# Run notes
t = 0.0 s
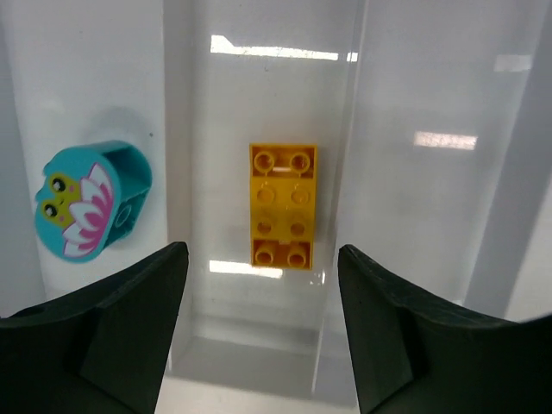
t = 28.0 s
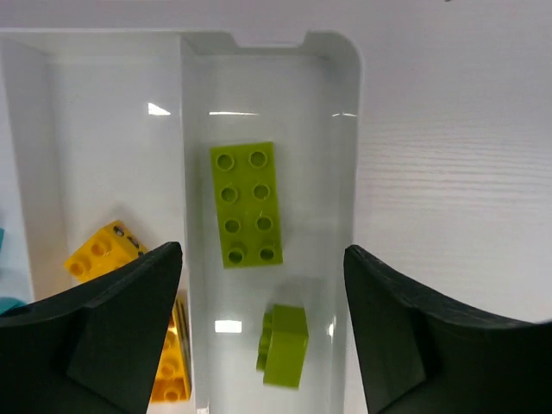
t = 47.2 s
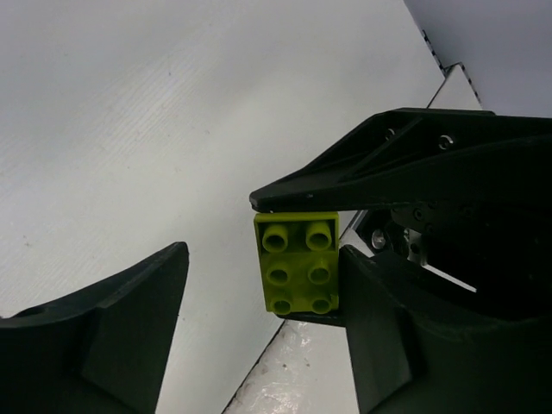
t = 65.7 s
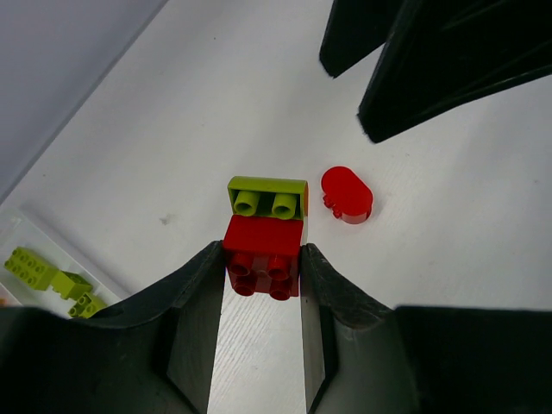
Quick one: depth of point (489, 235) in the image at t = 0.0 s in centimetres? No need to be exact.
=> 17 cm
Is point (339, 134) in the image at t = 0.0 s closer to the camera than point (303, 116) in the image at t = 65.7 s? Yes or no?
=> yes
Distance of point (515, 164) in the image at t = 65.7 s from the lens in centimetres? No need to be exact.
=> 36 cm
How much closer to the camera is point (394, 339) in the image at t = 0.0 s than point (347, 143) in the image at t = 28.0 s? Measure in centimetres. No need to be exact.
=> 10 cm
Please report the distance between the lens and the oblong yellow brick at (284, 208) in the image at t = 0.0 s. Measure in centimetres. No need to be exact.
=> 16 cm
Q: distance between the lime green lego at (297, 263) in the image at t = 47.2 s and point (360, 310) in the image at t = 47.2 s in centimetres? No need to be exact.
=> 3 cm
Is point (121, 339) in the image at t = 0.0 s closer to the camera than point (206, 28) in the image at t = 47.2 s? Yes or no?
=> yes
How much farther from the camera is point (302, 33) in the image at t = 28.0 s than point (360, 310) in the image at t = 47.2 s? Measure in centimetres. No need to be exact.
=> 6 cm
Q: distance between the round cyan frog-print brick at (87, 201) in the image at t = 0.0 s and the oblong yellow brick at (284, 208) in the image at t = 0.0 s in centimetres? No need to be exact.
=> 9 cm
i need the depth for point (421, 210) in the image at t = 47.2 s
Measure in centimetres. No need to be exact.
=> 17 cm
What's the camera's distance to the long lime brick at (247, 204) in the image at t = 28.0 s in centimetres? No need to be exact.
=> 16 cm
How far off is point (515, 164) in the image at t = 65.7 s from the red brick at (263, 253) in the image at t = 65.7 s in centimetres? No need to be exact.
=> 35 cm
